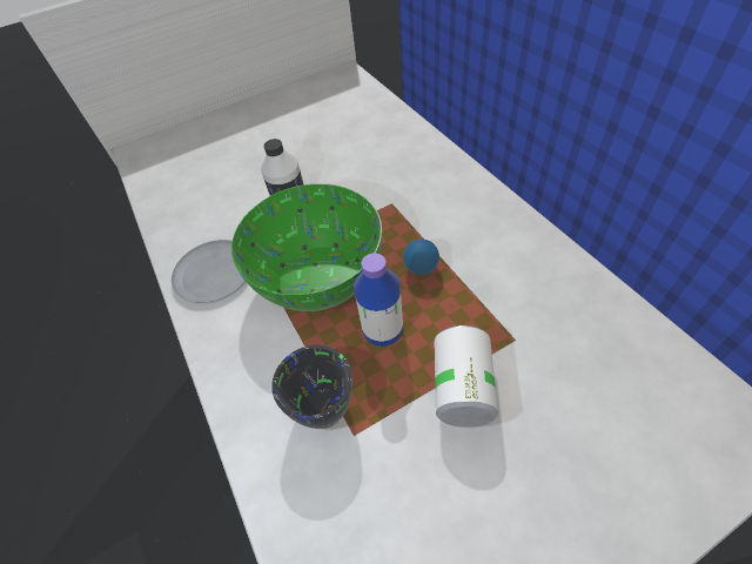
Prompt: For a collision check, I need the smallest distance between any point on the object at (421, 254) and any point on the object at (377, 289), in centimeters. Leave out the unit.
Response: 7.0

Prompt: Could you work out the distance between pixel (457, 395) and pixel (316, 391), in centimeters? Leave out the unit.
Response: 20.1

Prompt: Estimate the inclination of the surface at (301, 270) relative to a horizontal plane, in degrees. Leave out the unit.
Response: 0

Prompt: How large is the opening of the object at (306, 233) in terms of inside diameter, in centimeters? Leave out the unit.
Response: 21.8

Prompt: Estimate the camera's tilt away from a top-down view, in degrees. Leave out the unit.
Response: 38

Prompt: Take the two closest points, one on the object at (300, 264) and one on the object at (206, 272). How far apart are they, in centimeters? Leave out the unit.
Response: 3.7

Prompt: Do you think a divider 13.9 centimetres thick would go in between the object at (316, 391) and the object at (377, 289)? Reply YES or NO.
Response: NO

